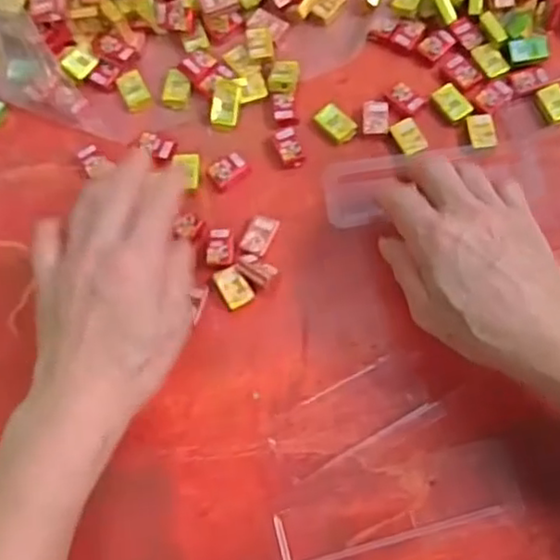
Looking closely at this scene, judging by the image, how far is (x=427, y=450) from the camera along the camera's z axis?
14.50 inches

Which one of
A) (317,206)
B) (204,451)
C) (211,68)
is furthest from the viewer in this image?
(211,68)

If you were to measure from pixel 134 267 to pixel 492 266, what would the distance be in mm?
179

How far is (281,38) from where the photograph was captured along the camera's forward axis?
487mm

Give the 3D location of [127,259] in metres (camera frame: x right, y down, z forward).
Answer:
(-0.076, -0.010, 0.346)

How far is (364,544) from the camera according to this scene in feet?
1.155

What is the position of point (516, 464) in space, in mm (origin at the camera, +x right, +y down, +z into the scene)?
(132, 103, 357)

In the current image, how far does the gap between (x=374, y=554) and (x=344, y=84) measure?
0.308 m

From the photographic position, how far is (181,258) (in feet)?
1.213

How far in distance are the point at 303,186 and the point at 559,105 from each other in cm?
18.0

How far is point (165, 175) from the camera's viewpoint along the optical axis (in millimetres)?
386

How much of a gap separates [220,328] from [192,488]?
95mm

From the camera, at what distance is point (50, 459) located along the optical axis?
316 mm

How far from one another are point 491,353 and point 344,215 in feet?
0.474

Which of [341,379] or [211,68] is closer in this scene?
[341,379]

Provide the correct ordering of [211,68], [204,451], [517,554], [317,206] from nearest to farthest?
[517,554]
[204,451]
[317,206]
[211,68]

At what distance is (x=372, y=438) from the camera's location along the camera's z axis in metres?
0.375

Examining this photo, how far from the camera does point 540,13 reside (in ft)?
1.551

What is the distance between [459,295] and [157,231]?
0.527 ft

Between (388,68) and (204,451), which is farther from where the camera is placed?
(388,68)

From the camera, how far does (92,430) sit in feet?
1.061

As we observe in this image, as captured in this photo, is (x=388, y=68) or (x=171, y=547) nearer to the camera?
(x=171, y=547)

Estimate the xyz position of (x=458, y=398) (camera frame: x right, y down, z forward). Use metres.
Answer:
(0.104, 0.069, 0.377)
